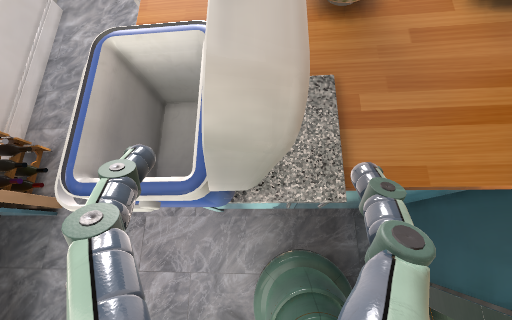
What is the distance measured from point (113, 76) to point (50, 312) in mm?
1673

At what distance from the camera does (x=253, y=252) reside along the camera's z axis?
1323 mm

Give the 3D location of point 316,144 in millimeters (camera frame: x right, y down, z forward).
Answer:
(123, -32, 485)

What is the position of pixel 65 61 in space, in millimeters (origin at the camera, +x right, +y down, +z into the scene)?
(-1485, -768, 1856)

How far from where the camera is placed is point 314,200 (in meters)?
0.454

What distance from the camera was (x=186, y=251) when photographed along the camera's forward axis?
4.463 ft

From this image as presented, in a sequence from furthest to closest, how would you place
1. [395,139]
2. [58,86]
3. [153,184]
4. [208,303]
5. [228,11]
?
[58,86]
[208,303]
[395,139]
[153,184]
[228,11]

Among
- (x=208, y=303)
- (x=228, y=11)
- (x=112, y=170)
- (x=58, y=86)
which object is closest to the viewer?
(x=112, y=170)

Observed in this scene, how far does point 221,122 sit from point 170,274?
4.825 feet

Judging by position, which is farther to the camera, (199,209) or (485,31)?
(199,209)

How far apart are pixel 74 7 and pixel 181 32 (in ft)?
8.062

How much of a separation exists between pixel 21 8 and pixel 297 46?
254.8cm

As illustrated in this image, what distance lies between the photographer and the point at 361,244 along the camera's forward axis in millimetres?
1280

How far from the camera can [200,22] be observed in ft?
1.167

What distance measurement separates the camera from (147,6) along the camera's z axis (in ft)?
2.195

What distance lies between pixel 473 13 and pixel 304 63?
0.729 meters

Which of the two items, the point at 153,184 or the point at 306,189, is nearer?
the point at 153,184

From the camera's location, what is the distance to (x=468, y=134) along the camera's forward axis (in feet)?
1.575

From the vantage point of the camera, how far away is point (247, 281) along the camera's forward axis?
4.214 ft

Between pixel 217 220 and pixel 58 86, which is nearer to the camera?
pixel 217 220

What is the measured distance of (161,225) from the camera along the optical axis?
55.79 inches

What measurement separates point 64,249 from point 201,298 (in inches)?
35.33

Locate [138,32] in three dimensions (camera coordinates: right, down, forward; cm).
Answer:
(-17.6, -19.1, 35.6)
